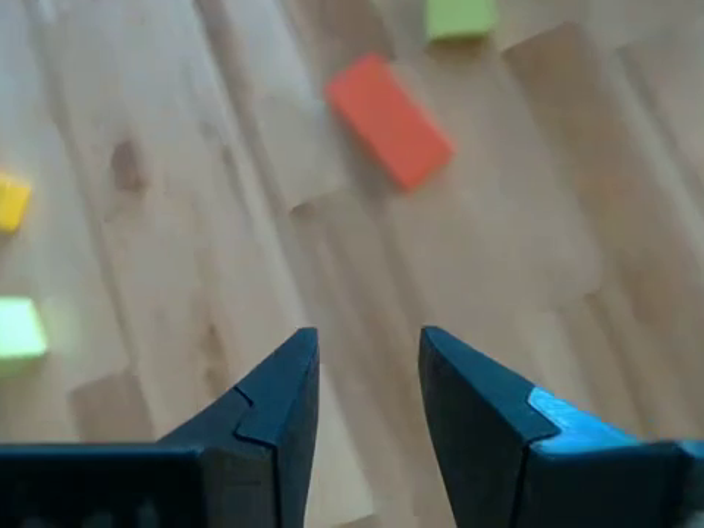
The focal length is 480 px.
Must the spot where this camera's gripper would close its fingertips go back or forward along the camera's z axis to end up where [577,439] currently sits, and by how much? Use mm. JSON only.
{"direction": "back", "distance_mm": 48}

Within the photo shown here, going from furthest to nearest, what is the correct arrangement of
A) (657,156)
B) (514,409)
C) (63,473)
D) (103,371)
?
(103,371), (657,156), (514,409), (63,473)

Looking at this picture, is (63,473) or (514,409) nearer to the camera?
(63,473)

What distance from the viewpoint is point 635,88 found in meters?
0.216

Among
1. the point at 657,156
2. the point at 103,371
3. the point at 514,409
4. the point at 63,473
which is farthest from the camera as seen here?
the point at 103,371

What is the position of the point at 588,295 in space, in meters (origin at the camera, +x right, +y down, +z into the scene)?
(0.100, 0.013, 0.208)

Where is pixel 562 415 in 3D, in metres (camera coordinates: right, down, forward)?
(0.029, 0.021, 0.067)

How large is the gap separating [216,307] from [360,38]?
0.491ft

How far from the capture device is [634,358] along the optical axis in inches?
7.97

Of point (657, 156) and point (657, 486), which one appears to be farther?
point (657, 156)

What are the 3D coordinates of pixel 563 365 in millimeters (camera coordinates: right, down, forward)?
(89, 43, 206)

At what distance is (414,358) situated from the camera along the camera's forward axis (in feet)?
0.703

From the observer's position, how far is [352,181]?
22.8 centimetres

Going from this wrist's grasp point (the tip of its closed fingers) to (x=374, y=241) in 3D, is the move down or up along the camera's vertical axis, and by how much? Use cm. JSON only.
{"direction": "up", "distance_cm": 3.0}

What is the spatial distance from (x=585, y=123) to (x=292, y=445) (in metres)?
0.205

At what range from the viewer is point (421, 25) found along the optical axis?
233 millimetres

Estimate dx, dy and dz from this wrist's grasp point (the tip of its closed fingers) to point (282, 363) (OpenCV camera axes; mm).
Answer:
(-18, -2, -25)

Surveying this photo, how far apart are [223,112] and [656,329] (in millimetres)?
222

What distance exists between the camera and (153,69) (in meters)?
0.250

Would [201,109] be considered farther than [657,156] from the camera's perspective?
Yes

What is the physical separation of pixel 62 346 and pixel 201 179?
0.113m

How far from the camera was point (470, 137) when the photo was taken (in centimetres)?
22.3

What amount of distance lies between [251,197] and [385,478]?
0.144 metres

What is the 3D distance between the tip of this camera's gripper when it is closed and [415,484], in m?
0.126

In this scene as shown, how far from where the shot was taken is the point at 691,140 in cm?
21.0

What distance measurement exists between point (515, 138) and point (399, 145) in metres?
0.053

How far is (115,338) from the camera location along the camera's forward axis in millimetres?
234
